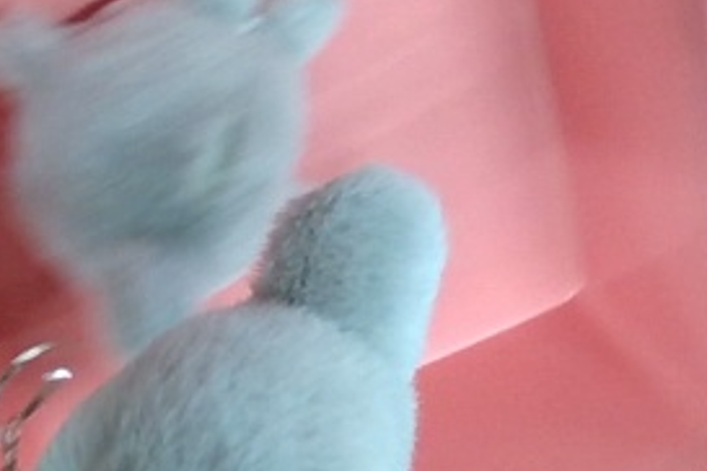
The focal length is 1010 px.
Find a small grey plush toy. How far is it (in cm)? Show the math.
Position in the image: (161, 104)
Edge pixels: (13, 205), (304, 97)
Apparent size = √((304 − 13)² + (205 − 97)²) = 310 px
Physical size ≈ 8.7 cm
Depth = focal length × physical size ÷ apparent size = 1010 × 8.7 ÷ 310 = 28.3 cm
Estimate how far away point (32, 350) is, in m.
0.357
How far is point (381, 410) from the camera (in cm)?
13.8
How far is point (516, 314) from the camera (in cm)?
41.0
